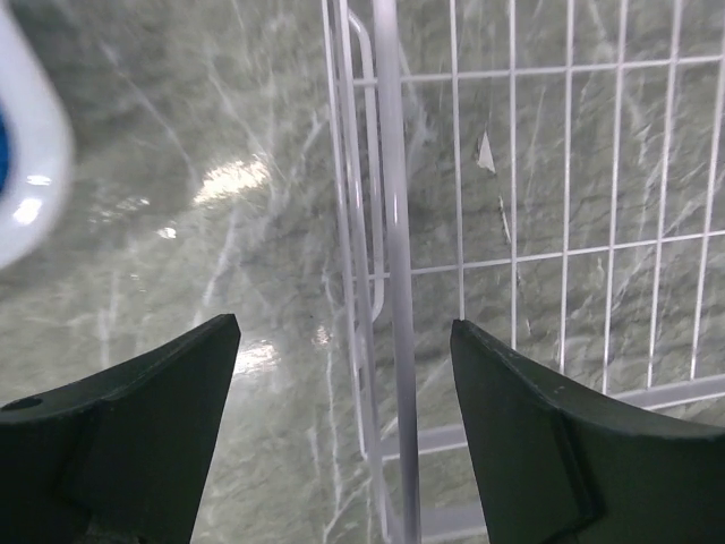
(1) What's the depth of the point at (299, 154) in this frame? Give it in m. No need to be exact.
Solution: Roughly 0.23 metres from the viewpoint.
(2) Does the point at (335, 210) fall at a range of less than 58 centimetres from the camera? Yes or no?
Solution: yes
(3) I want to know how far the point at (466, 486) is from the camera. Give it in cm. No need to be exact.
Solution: That's 29 centimetres.
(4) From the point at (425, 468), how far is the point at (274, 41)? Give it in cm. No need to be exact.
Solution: Approximately 26 centimetres.
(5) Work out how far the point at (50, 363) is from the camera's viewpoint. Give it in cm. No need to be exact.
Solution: It's about 24 centimetres away.
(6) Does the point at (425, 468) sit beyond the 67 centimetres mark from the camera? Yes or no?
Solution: no
